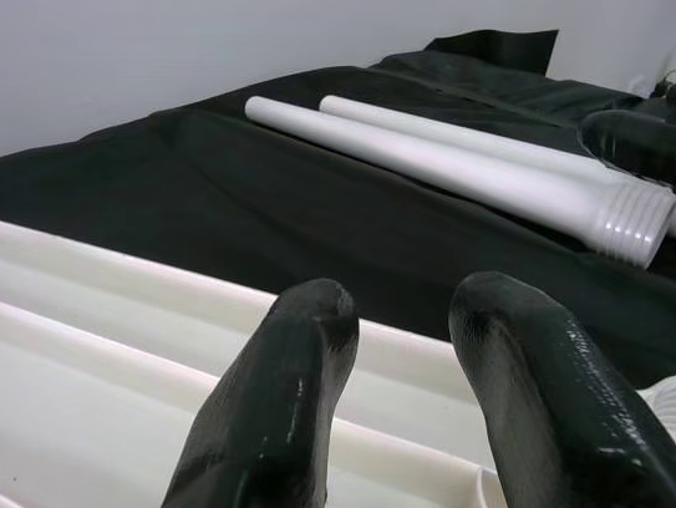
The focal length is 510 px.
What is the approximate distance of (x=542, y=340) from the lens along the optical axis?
6.6 cm

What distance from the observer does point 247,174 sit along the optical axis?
43.5cm

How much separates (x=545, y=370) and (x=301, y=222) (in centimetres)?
31.8

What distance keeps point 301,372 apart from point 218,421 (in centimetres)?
1.1

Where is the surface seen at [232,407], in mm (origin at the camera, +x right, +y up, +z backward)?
(-13, -19, -62)

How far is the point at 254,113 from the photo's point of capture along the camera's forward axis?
0.526 metres

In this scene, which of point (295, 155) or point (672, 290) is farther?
point (295, 155)

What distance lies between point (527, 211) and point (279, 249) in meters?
0.169

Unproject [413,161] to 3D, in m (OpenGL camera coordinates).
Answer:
(0.060, 0.074, -0.405)

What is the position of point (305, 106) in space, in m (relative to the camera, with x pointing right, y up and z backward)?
(-0.035, 0.161, -0.560)

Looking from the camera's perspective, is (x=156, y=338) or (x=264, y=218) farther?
(x=264, y=218)

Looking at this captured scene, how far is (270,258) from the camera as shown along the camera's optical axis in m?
0.340

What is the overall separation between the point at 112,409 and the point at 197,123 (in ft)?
1.052

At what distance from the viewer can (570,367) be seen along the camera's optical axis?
0.200 feet

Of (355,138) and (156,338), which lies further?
(355,138)

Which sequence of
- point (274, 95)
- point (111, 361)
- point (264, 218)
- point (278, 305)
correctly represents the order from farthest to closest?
point (274, 95), point (264, 218), point (111, 361), point (278, 305)

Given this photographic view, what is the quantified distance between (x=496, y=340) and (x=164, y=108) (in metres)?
0.475

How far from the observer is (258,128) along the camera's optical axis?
0.490 metres

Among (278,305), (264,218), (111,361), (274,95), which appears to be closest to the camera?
(278,305)

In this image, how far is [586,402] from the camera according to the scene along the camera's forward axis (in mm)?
57

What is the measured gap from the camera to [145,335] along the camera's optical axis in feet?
0.825

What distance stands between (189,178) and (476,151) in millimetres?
240

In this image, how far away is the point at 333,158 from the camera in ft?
1.438
